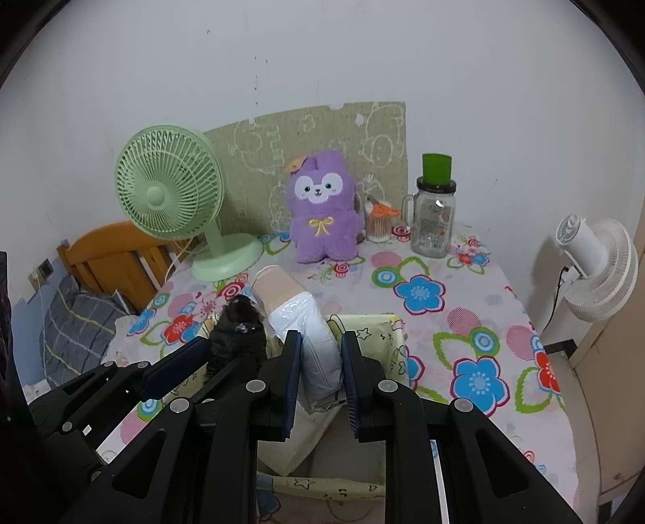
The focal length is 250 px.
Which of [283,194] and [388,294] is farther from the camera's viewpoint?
[283,194]

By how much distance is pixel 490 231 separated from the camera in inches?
20.53

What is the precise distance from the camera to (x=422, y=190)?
373mm

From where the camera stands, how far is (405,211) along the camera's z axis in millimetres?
506

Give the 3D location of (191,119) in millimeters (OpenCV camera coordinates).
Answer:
(-299, -364, 434)

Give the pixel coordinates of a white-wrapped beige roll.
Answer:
(306, 323)

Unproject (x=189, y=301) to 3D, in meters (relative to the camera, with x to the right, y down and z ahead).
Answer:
(-0.252, 0.049, 0.430)

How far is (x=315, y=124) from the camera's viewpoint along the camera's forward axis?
1.441ft

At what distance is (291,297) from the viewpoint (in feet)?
0.443

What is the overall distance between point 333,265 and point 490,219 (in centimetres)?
41.9

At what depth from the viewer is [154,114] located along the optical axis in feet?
1.372

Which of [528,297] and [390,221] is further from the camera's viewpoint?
[528,297]

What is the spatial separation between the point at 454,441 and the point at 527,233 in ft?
2.326

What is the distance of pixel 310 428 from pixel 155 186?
0.384m

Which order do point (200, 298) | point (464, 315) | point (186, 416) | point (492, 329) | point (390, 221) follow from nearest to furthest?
point (186, 416) < point (492, 329) < point (464, 315) < point (200, 298) < point (390, 221)

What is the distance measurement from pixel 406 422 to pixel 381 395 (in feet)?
0.049

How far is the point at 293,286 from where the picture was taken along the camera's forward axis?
0.142 meters

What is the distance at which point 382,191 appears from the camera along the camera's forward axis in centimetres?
51.1
